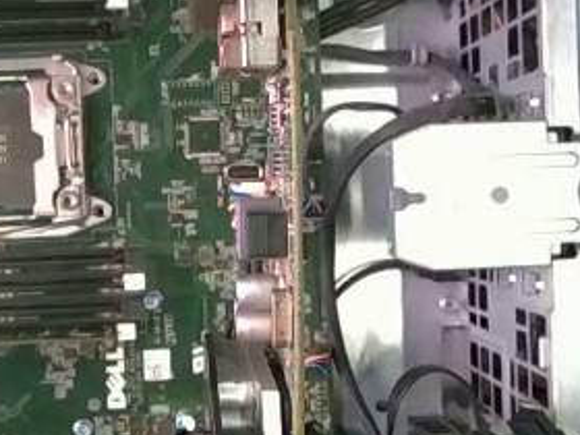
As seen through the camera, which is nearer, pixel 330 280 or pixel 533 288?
pixel 533 288

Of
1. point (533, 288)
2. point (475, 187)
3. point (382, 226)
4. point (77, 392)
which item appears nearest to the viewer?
point (475, 187)

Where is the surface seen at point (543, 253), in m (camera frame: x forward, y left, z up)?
(0.281, -0.084, -0.012)

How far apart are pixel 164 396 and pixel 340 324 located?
0.081 metres

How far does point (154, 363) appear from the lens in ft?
1.129

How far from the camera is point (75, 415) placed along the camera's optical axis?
341 mm

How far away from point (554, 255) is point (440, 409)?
4.47 inches

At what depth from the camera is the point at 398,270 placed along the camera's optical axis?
1.220 feet

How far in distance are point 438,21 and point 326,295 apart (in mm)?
134

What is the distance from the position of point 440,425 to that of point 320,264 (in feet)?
0.278

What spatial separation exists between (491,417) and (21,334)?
0.652 feet

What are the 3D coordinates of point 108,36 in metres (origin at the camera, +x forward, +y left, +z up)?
(0.339, 0.076, 0.076)

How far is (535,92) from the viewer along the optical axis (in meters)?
0.291

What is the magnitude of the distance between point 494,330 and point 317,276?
0.245ft

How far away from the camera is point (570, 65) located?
0.282 m

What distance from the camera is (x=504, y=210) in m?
0.278

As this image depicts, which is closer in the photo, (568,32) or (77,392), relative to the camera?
(568,32)

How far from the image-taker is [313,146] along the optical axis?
0.351m

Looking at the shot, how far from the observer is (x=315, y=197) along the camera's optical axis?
34.7cm

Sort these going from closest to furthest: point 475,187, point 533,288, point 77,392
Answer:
point 475,187, point 533,288, point 77,392

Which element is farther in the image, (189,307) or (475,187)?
(189,307)

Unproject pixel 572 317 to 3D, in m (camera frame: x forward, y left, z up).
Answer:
(0.285, -0.095, -0.034)

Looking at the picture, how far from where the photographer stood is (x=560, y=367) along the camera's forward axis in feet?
0.937
